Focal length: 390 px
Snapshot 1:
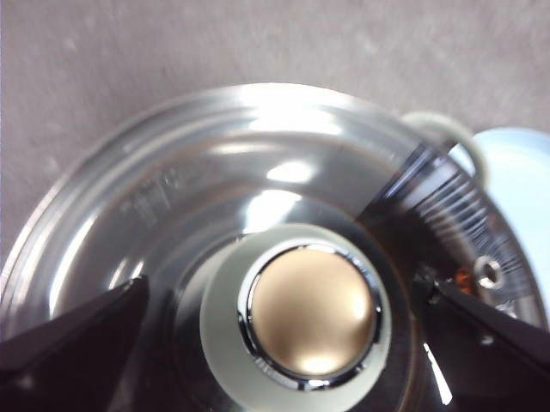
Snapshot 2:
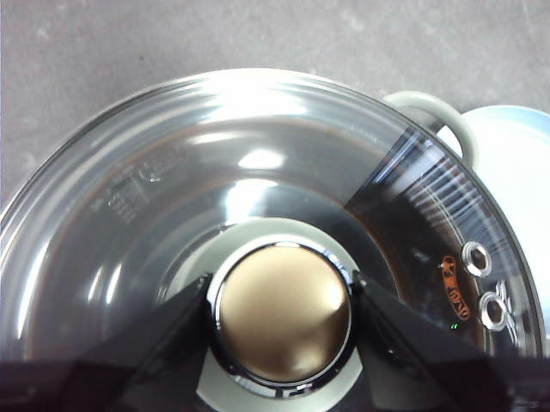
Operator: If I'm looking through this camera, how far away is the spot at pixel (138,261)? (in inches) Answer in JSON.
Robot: {"answer_in": 7.5}
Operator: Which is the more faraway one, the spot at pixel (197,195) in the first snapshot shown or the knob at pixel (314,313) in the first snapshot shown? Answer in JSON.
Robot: {"answer": "spot at pixel (197,195) in the first snapshot shown"}
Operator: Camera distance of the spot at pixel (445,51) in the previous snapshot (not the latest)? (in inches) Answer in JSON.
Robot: {"answer_in": 16.6}
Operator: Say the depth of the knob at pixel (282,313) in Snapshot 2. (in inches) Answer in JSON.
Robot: {"answer_in": 3.8}
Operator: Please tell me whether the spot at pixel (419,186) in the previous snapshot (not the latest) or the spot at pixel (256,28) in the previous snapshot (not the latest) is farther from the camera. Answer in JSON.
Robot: {"answer": "spot at pixel (256,28) in the previous snapshot (not the latest)"}
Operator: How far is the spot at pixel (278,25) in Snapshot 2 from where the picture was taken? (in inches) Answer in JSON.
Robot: {"answer_in": 15.2}
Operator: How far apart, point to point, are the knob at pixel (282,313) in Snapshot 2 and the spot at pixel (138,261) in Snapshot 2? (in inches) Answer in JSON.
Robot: {"answer_in": 4.6}
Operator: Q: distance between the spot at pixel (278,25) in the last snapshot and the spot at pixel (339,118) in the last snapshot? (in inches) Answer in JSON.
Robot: {"answer_in": 8.9}
